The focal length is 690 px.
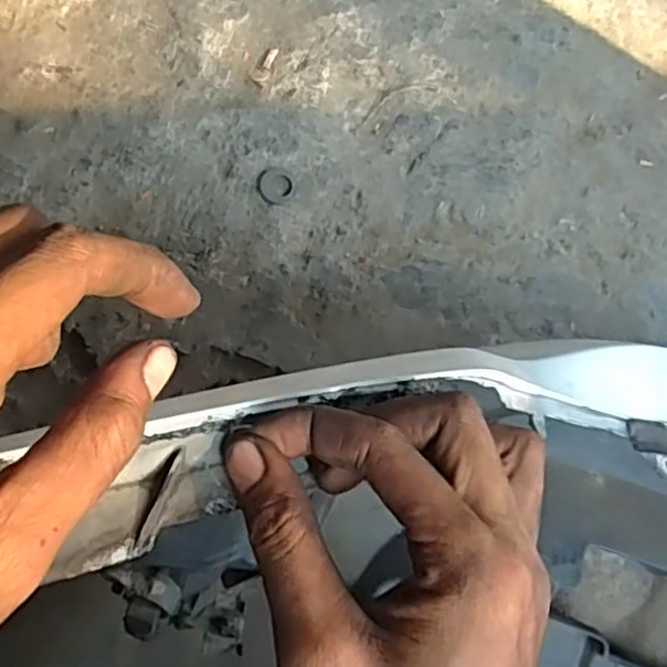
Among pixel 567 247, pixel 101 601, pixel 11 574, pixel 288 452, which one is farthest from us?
pixel 567 247

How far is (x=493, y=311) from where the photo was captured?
0.735 m

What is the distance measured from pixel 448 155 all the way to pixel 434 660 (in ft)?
2.224

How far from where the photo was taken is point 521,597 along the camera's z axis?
205mm

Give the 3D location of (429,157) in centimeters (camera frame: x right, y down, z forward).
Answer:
(10.9, -20.6, 79.5)

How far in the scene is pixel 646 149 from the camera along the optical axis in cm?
82.7

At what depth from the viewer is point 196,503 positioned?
0.235m

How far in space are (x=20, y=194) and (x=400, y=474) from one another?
0.661 meters

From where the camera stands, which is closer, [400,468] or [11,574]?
[11,574]

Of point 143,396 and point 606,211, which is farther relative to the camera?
point 606,211

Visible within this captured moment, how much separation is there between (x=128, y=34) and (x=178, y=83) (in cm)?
10.1

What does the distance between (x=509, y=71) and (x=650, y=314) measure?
339mm

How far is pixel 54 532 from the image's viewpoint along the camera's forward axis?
0.520 feet

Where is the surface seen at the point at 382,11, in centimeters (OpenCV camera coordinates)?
(6.3, -41.5, 85.8)

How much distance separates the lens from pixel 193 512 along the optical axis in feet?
0.764

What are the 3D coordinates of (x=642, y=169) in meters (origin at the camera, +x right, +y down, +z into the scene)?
(0.353, -0.192, 0.816)

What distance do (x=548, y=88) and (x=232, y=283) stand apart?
467 mm

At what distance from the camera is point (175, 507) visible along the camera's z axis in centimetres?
23.1

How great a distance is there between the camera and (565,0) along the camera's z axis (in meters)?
0.897

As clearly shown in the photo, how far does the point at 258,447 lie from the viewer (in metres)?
0.231

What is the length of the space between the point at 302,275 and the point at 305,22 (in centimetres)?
35.7

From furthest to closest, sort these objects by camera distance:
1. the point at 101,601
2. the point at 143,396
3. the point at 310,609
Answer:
1. the point at 101,601
2. the point at 310,609
3. the point at 143,396

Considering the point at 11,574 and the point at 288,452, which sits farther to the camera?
the point at 288,452
